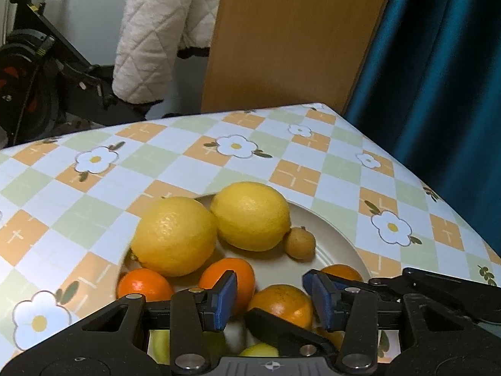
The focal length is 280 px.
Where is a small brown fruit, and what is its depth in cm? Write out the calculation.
Position in the image: (299, 242)
Endpoints: (299, 227), (299, 260)
Apparent size = 260 − 227 = 33 px
Actual size ≈ 2.8 cm
Depth = focal length × actual size / apparent size = 280 × 2.8 / 33 = 23.8 cm
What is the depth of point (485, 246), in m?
0.34
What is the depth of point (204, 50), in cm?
64.0
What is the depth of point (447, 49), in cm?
37.5
